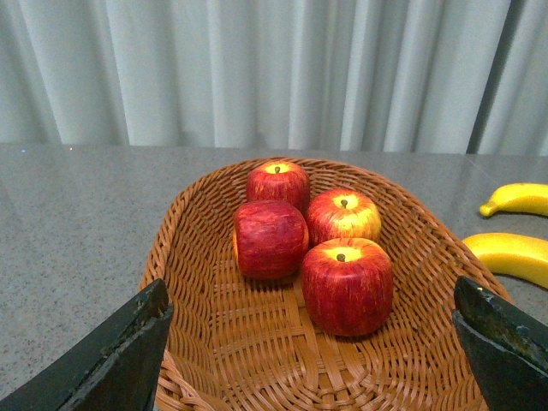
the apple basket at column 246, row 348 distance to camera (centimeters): 24.5
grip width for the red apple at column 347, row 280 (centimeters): 6.3
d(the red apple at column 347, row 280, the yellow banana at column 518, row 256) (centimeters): 21.2
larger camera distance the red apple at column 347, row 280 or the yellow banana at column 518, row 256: yellow banana
